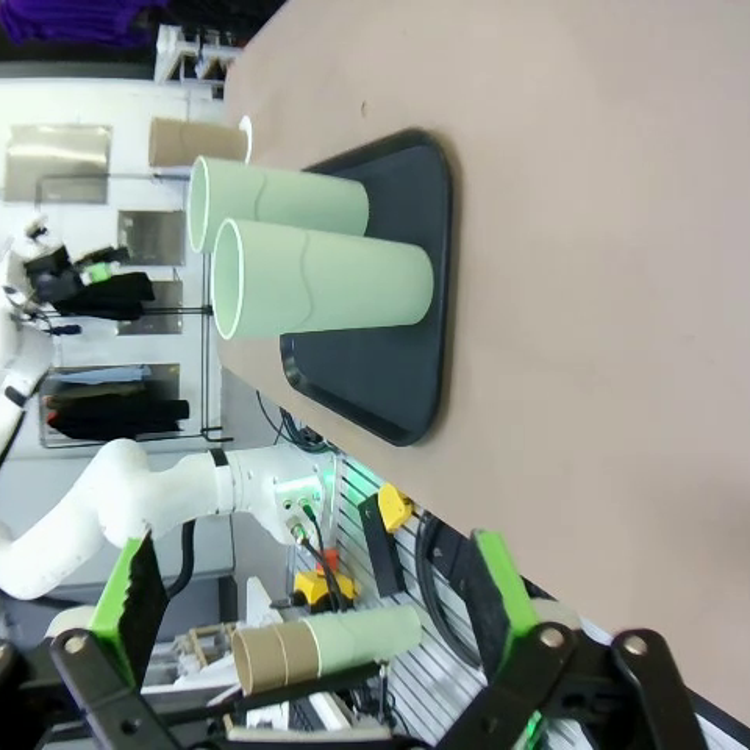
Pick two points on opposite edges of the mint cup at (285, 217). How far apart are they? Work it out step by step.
Real size: about 17.1 cm
Endpoints: (188, 202), (364, 229)
Size in pixels = sqrt((364 - 188)^2 + (229 - 202)^2) = 178 px
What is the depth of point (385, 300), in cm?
41.8
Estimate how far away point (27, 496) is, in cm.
390.2
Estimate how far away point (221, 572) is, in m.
4.886
